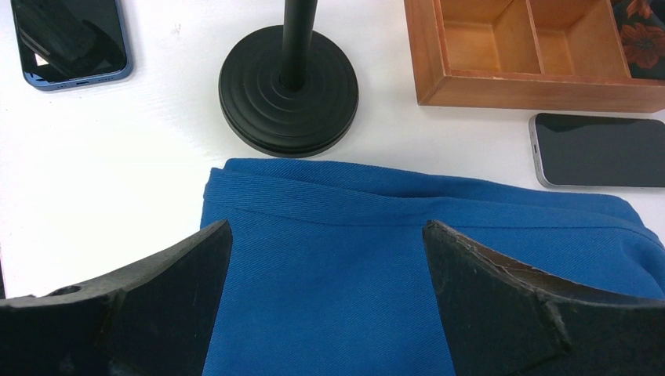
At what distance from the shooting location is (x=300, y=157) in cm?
26.7

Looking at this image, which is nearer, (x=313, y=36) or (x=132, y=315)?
(x=132, y=315)

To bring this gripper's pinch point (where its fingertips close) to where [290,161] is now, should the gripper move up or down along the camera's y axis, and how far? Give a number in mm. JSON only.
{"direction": "up", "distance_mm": 35}

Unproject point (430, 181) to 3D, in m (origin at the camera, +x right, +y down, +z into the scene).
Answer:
(0.072, -0.006, 0.247)

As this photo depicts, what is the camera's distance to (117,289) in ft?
0.246

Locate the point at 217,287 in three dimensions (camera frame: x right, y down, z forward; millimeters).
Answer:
(-44, 38, 131)

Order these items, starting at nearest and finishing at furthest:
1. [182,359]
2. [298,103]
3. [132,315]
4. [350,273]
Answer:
1. [132,315]
2. [182,359]
3. [350,273]
4. [298,103]

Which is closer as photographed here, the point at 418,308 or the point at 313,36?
the point at 418,308

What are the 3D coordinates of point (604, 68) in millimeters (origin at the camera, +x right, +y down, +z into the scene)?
(249, -110, 306)

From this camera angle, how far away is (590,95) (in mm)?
299

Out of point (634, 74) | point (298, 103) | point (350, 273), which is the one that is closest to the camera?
point (350, 273)

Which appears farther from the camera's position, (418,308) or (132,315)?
(418,308)

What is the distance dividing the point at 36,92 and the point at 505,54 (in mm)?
387

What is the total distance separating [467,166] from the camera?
11.60 inches

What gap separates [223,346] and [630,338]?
20.4 cm

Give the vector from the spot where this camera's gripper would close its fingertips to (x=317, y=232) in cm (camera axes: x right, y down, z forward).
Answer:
(-0.7, 1.1, 6.6)

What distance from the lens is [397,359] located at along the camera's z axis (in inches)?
8.80

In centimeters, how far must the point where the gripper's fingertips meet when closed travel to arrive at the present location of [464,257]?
6.2

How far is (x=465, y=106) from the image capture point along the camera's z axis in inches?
12.06

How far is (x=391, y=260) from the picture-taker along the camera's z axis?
23.3cm

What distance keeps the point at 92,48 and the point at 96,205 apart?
4.71 inches

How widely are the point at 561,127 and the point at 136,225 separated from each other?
0.371 m

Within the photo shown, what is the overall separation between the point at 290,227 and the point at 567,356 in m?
0.167

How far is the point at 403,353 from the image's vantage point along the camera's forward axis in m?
0.225

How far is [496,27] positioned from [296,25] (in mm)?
231

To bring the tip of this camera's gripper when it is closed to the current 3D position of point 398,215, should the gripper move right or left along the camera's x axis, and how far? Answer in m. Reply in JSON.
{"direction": "right", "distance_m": 0.047}

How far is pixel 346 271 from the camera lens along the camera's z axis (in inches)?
8.87
